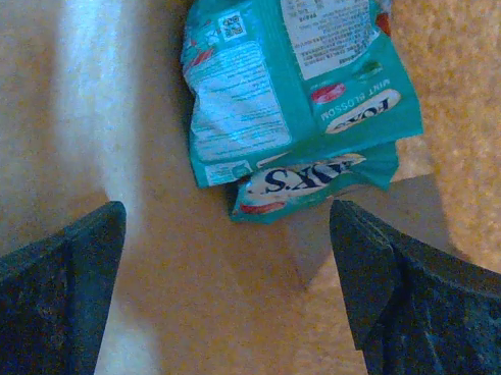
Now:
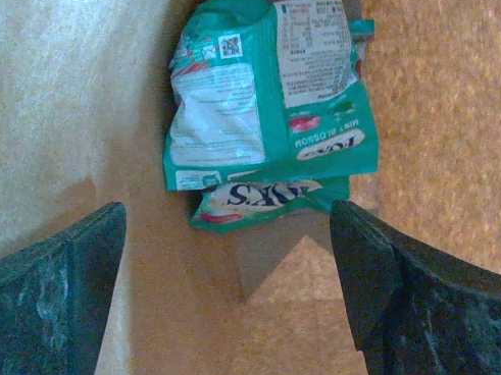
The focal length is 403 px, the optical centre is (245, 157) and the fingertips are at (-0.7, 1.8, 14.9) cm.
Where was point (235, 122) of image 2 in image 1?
[252, 105]
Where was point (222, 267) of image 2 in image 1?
[274, 257]
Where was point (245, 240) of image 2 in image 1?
[296, 227]
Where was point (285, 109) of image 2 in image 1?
[304, 82]
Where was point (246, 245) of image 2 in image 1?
[298, 231]
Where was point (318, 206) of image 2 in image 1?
[367, 180]
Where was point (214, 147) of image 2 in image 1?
[237, 135]
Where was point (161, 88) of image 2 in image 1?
[175, 84]
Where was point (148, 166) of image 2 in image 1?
[173, 166]
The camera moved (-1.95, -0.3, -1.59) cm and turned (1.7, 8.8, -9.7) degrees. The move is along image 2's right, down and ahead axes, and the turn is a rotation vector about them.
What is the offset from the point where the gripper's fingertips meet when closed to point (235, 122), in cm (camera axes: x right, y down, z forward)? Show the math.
Match in image 1: (252, 105)
Lens distortion: small
Corrected for the turn = (252, 105) rotated by (-1.7, -8.8, 9.7) degrees = (198, 113)
Shift in x = 198 - 235 = -37 px
Pixels from centre = 198 - 245 = -47 px
Depth = (focal length · move right - pixels from centre · move ahead) / shift = (403 · (-1.95) - (-47) · (-1.59)) / (-37) = (-785.85 - 74.73) / (-37) = -860.58 / (-37) = 23.3 cm
Right of the camera = (x - centre x) · depth / focal length = (235 - 245) · 23.3 / 403 = -0.6 cm
Down from the camera = (y - centre y) · depth / focal length = (122 - 157) · 23.3 / 403 = -2.0 cm
Offset = (right, down, depth) - fingertips = (-0.6, -2.0, 23.3) - (-0.7, 1.8, 14.9) = (0.1, -3.8, 8.4) cm
Between the fingers? no
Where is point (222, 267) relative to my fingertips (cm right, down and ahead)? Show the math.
Match in image 1: (274, 257)
Lens distortion: small
Corrected for the turn = (274, 257) rotated by (-1.7, -8.8, 9.7) degrees = (194, 268)
Shift in x = 194 - 222 = -28 px
Pixels from centre = 194 - 245 = -51 px
Depth = (focal length · move right - pixels from centre · move ahead) / shift = (403 · (-1.95) - (-51) · (-1.59)) / (-28) = (-785.85 - 81.09) / (-28) = -866.94 / (-28) = 31.0 cm
Right of the camera = (x - centre x) · depth / focal length = (222 - 245) · 31.0 / 403 = -1.8 cm
Down from the camera = (y - centre y) · depth / focal length = (267 - 157) · 31.0 / 403 = 8.5 cm
Offset = (right, down, depth) - fingertips = (-1.8, 8.5, 31.0) - (-0.7, 1.8, 14.9) = (-1.1, 6.7, 16.1) cm
Between the fingers? no
